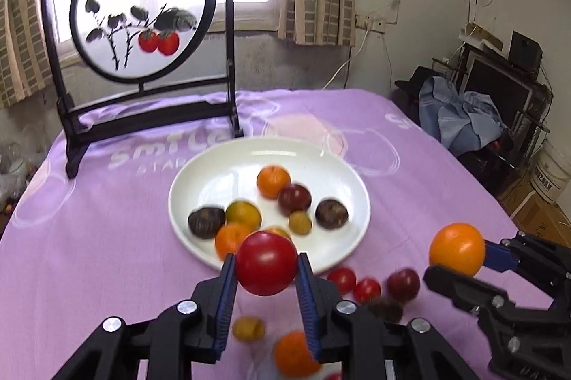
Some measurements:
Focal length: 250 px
> If a depth cutoff kept only the closer of the red cherry tomato @ (268,257) and the small red tomato @ (344,277), would the red cherry tomato @ (268,257) be cut out?
no
> Does the small red tomato @ (344,277) fail to be farther from the camera than the red cherry tomato @ (268,257)?
no
